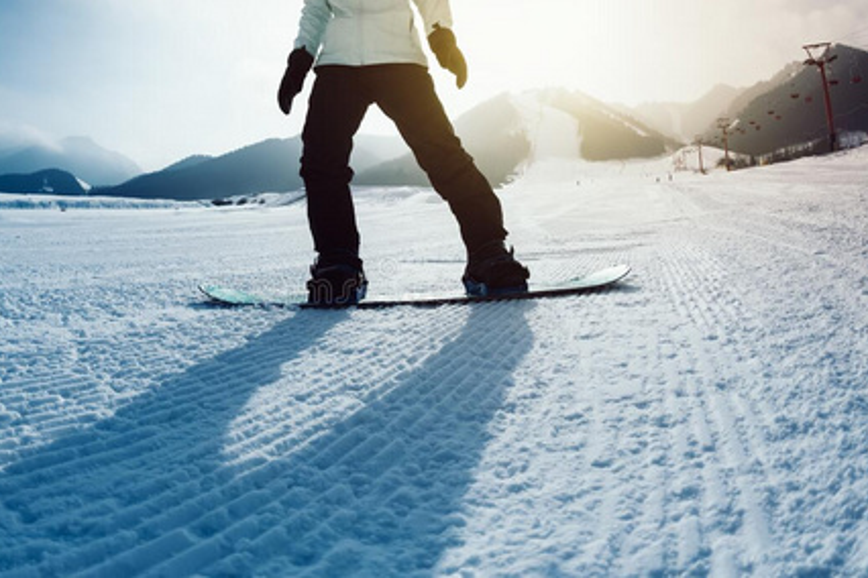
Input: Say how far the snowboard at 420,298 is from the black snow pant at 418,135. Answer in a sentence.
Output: In the real scene, the snowboard at 420,298 and the black snow pant at 418,135 are separated by 633 millimetres, point to point.
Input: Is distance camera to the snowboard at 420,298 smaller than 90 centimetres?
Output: no
